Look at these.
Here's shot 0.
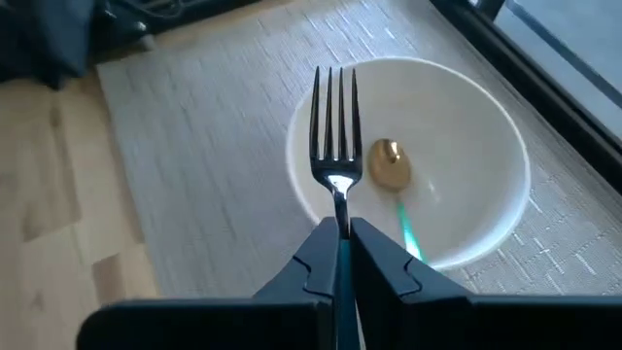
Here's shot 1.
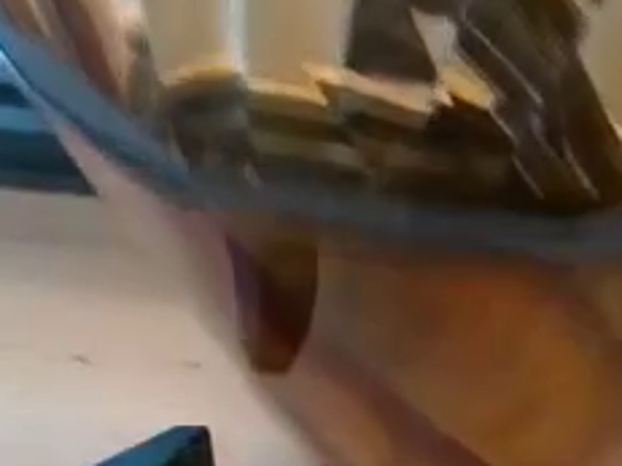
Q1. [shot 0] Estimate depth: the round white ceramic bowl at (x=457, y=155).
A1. 0.240 meters

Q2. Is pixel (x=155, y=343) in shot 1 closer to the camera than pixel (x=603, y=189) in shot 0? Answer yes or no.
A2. yes

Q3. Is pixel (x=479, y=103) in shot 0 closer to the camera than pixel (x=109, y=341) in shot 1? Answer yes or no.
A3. no

